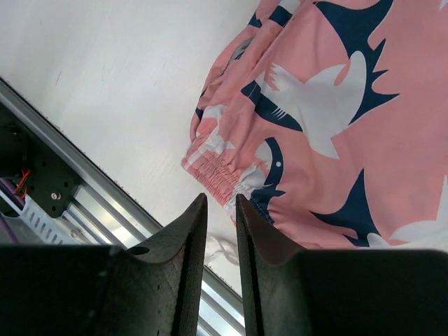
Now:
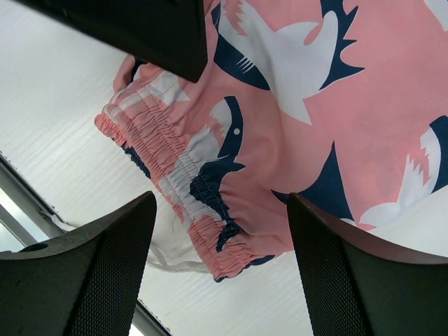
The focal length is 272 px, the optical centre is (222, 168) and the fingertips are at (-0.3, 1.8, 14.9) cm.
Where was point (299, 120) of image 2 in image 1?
[327, 156]
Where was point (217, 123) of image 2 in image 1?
[261, 160]
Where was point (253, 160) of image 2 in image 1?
[292, 187]
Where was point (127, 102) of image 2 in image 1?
[192, 159]
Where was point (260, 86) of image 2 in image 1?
[294, 128]
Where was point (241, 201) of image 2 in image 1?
[284, 217]
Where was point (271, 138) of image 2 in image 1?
[306, 169]
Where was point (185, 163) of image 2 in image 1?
[239, 191]
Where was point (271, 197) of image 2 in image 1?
[309, 215]
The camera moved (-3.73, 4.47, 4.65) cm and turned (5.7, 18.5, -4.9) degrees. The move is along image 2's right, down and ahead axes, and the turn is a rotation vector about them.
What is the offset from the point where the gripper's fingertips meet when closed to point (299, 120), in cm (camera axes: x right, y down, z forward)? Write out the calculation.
In image 1: (327, 156)
Lens distortion: small
Without the rotation = (327, 156) rotated by (-5.7, -18.5, 4.9) degrees = (234, 188)
Shift in y = 188 - 120 = 68 px
Pixels from centre = 188 - 168 = 20 px
Depth = (focal length * move down - pixels from centre * move ahead) / shift = (272 * 4.47 - 20 * 4.65) / 68 = (1215.84 - 93) / 68 = 1122.84 / 68 = 16.5 cm
Right of the camera = (x - centre x) * depth / focal length = (299 - 222) * 16.5 / 272 = 4.7 cm
Down from the camera = (y - centre y) * depth / focal length = (120 - 168) * 16.5 / 272 = -2.9 cm
Offset = (right, down, depth) - fingertips = (4.7, -2.9, 16.5) - (-0.3, 1.8, 14.9) = (5.0, -4.7, 1.6) cm
Is that point where the fingertips would close? no
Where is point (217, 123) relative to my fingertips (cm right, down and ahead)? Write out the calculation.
In image 1: (261, 160)
Lens distortion: small
Without the rotation = (261, 160) rotated by (-5.7, -18.5, 4.9) degrees = (172, 187)
Shift in y = 187 - 123 = 64 px
Pixels from centre = 187 - 168 = 19 px
Depth = (focal length * move down - pixels from centre * move ahead) / shift = (272 * 4.47 - 19 * 4.65) / 64 = (1215.84 - 88.35) / 64 = 1127.49 / 64 = 17.6 cm
Right of the camera = (x - centre x) * depth / focal length = (217 - 222) * 17.6 / 272 = -0.3 cm
Down from the camera = (y - centre y) * depth / focal length = (123 - 168) * 17.6 / 272 = -2.9 cm
Offset = (right, down, depth) - fingertips = (-0.3, -2.9, 17.6) - (-0.3, 1.8, 14.9) = (0.0, -4.7, 2.7) cm
Is that point where the fingertips would close? no
